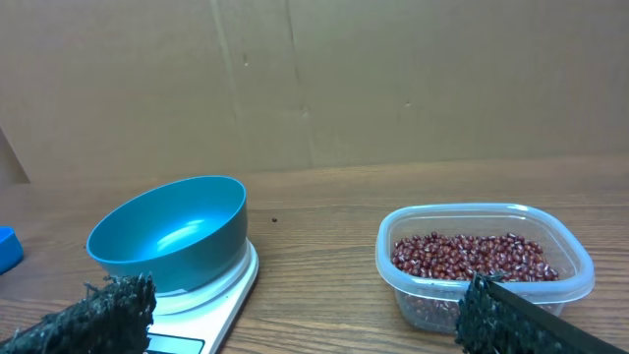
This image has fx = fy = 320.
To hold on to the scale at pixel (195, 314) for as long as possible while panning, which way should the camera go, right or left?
left
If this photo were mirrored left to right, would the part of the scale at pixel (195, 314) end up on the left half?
no
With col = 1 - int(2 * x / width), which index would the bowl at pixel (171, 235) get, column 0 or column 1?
column 1
